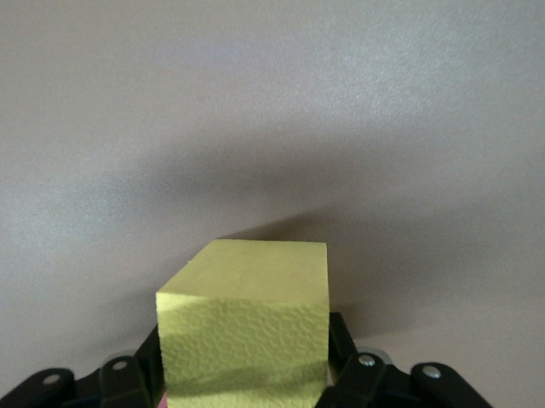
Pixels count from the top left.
Comparing the spot at x=14, y=293 with the spot at x=144, y=162, the object at greater depth is the spot at x=14, y=293.
The range from the camera to the spot at x=60, y=96 is 6.6 in.
Relative to the camera, the spot at x=372, y=365 sits at a depth of 4.2 in.
